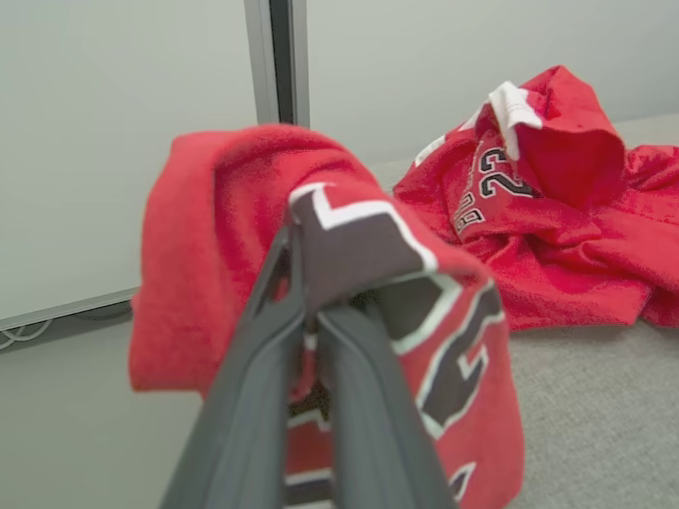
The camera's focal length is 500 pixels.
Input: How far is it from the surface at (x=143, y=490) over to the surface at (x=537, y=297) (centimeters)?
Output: Roughly 51.6 cm.
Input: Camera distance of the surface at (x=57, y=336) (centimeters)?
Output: Roughly 76.1 cm.
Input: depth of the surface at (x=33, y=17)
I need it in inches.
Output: Roughly 19.2 in.
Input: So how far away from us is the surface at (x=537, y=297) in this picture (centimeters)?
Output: Roughly 25.1 cm.
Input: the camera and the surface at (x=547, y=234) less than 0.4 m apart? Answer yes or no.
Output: Yes.
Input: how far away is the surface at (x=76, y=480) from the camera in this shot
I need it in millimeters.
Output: Roughly 579 mm.
